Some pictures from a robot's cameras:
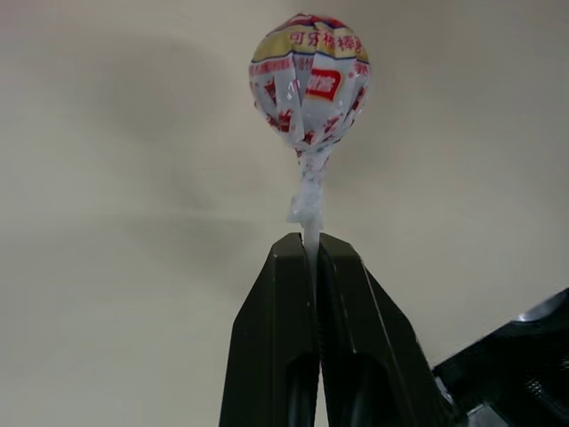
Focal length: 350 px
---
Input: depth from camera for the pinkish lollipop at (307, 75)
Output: Approx. 3.2 inches.
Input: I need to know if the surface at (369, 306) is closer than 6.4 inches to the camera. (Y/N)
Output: Y.
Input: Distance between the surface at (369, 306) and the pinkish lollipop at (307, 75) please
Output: Approx. 2.1 inches.
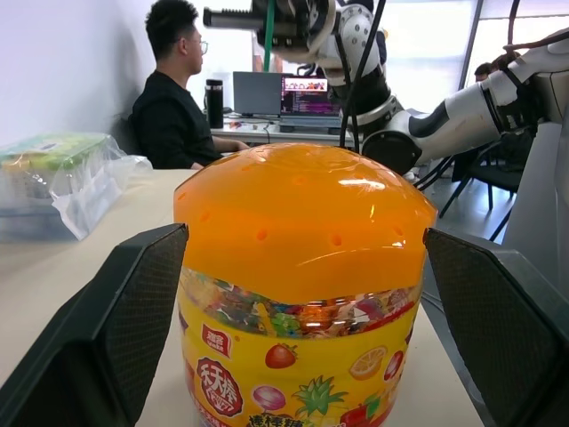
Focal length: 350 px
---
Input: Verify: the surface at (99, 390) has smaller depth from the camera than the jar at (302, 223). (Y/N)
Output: Y.
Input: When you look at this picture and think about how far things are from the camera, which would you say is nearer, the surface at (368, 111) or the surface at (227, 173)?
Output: The surface at (227, 173).
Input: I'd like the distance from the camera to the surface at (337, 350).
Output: Approx. 5.3 inches.
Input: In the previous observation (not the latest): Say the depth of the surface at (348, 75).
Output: Approx. 3.3 inches.
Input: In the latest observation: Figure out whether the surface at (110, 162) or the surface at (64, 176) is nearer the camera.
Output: The surface at (64, 176).
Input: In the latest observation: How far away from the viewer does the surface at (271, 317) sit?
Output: Approx. 5.1 inches.
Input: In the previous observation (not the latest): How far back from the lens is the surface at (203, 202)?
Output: Approx. 4.8 inches.
